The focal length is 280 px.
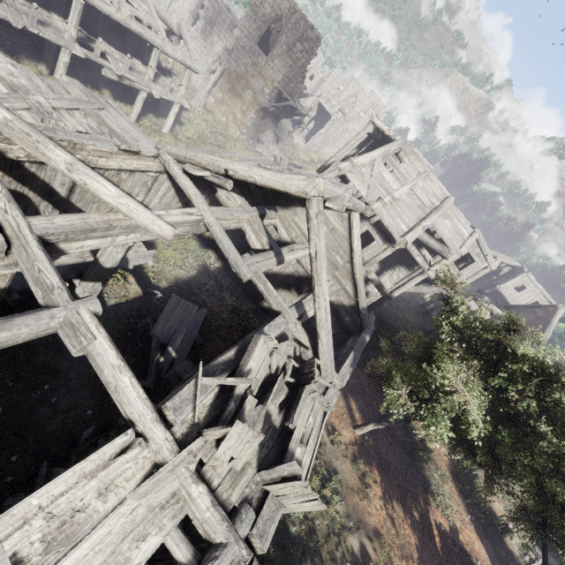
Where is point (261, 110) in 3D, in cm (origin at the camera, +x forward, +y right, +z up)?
(2747, -202, 1670)

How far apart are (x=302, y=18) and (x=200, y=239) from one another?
21.6 metres

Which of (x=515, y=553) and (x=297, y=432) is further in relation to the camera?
(x=515, y=553)

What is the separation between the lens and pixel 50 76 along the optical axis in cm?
1536

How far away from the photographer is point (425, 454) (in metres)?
13.0

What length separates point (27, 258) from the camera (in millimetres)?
4578

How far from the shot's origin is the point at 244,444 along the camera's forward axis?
472cm

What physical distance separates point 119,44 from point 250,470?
22858mm

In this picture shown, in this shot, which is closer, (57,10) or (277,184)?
(277,184)

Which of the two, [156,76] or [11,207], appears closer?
[11,207]

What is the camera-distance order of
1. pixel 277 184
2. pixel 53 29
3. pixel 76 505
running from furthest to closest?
pixel 53 29 > pixel 277 184 > pixel 76 505

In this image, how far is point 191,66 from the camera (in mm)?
17938

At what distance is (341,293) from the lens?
12141mm

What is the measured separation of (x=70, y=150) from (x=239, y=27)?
88.2ft

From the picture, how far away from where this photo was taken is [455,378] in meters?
7.02

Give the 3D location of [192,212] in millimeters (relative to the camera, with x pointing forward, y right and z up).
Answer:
(8109, -2598, 2015)

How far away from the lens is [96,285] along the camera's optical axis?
7871 mm

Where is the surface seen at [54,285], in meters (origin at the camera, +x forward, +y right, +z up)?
(4.56, -3.69, -0.05)

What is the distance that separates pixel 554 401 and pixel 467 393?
3.29 meters

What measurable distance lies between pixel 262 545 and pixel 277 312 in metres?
5.28

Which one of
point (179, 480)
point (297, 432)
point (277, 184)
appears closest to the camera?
point (179, 480)

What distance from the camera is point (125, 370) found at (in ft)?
15.0

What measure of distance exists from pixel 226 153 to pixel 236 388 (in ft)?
80.4
